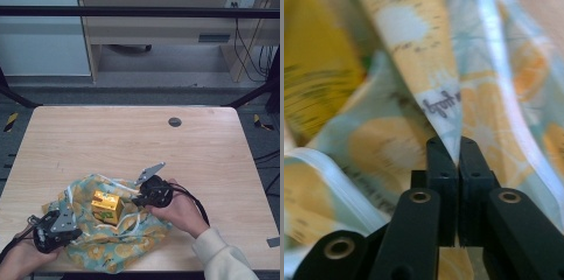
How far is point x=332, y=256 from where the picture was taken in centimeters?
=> 5.4 centimetres
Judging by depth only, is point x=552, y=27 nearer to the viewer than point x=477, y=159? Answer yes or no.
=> No
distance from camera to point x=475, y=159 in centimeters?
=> 8.8 centimetres
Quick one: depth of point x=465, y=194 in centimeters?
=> 7.8 centimetres
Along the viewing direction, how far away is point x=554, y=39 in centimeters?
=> 16.6 centimetres
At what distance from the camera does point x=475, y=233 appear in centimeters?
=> 8.0 centimetres
